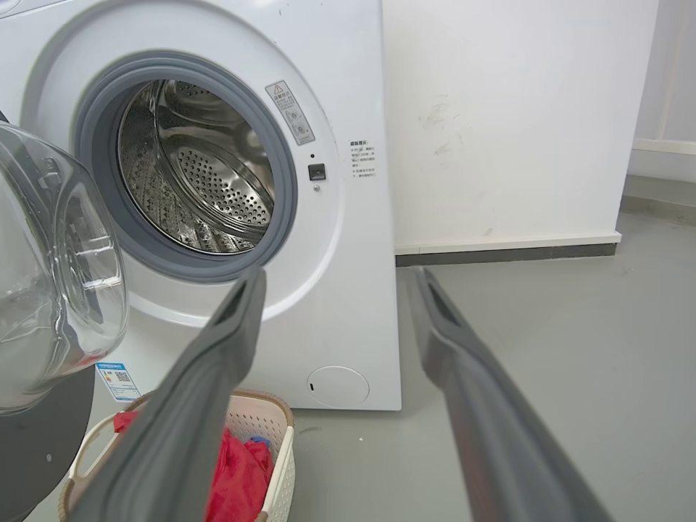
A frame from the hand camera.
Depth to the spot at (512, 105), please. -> 94.3 cm, roughly.
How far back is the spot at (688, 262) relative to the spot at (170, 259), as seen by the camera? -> Around 44.3 cm deeper.
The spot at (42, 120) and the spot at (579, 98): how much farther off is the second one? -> Approximately 43.5 cm.
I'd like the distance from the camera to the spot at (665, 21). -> The camera is 115.3 cm from the spot at (665, 21).
